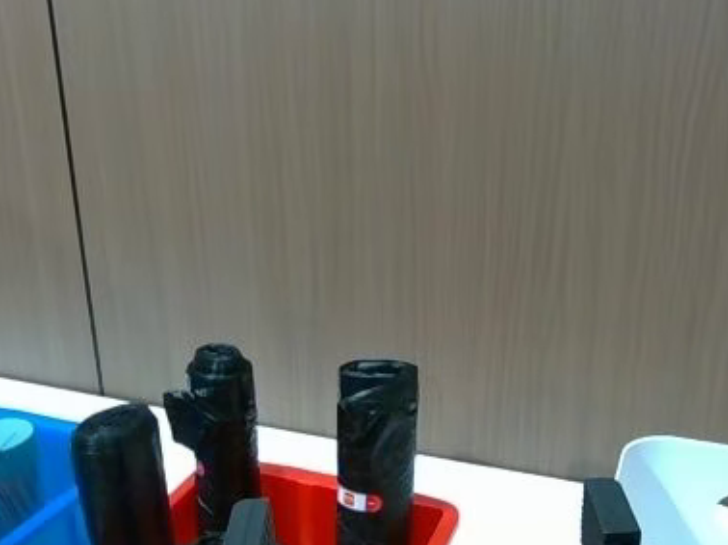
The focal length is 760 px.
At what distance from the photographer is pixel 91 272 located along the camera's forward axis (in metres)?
0.727

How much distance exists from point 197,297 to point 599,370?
1.165ft

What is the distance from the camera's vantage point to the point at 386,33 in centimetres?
55.9

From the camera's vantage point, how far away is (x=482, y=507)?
1.910ft

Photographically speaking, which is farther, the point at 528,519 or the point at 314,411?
the point at 314,411

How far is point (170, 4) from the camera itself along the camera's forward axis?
2.023ft

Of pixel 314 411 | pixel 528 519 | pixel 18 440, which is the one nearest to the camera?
pixel 18 440

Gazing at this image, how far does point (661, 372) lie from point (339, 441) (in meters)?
0.270

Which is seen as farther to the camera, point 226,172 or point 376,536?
point 226,172

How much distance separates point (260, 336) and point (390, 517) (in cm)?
28.3

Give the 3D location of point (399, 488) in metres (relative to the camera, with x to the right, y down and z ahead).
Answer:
(0.021, 0.123, 0.431)

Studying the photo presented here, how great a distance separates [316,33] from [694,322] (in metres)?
0.354

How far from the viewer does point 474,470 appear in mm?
633

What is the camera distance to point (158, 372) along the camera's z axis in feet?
2.410

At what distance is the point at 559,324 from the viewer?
57.7cm

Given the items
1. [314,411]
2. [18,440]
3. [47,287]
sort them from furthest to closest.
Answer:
[47,287] > [314,411] > [18,440]

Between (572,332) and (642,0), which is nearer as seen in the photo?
(642,0)

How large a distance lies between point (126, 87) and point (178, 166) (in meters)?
0.079

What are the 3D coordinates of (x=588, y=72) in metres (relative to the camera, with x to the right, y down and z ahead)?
(0.155, -0.139, 0.515)

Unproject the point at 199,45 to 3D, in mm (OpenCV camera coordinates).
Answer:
(-132, -183, 618)

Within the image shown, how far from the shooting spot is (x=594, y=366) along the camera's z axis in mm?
576

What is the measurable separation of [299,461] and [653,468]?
31.4 centimetres

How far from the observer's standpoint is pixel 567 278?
56.3 cm
